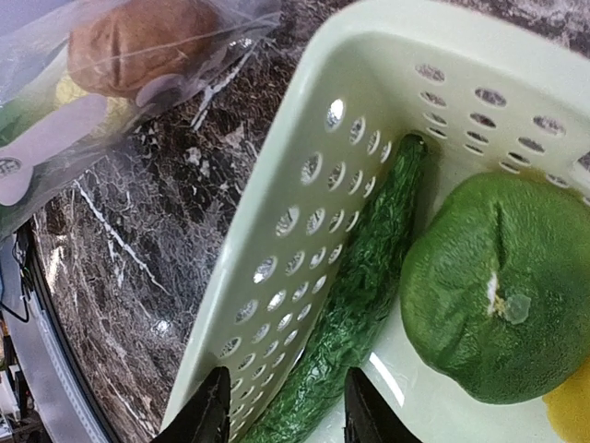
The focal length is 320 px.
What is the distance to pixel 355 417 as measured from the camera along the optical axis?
3.03 inches

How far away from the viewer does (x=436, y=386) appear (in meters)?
0.122

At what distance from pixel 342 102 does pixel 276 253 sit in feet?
0.141

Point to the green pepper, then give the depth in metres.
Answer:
(488, 287), 0.071 metres

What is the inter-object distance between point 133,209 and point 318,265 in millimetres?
182

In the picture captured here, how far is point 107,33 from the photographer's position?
0.107 metres

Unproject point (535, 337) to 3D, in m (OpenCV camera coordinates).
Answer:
(0.066, 0.030, 0.062)

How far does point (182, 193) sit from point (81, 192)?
172mm

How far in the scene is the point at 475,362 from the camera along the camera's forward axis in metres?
0.072

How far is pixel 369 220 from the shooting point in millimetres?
115

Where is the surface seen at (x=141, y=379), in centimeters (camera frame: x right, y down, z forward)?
(-13.1, 14.3, 24.2)

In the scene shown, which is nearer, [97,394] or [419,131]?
[419,131]

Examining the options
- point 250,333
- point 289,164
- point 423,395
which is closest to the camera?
point 289,164

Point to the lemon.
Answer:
(573, 416)

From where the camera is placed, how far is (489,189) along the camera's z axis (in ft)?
0.237

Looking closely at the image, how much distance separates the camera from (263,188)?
0.226 ft

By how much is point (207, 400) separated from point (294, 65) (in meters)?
0.159

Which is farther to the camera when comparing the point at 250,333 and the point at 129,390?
the point at 129,390

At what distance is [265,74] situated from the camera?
0.548ft
